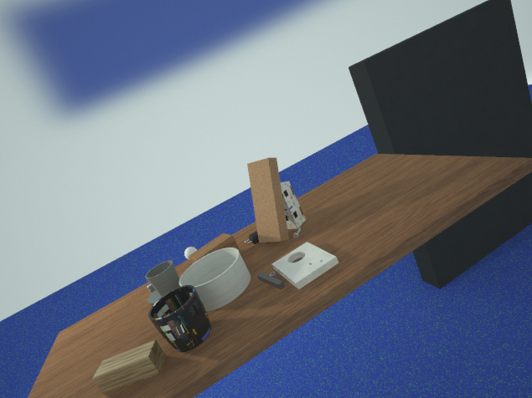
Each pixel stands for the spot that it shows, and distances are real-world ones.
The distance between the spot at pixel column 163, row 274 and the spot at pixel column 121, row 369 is 22.6cm.
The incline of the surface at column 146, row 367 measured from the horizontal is 90°.
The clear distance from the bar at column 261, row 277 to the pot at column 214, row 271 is 2.5cm.
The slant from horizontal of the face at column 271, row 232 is 66°.
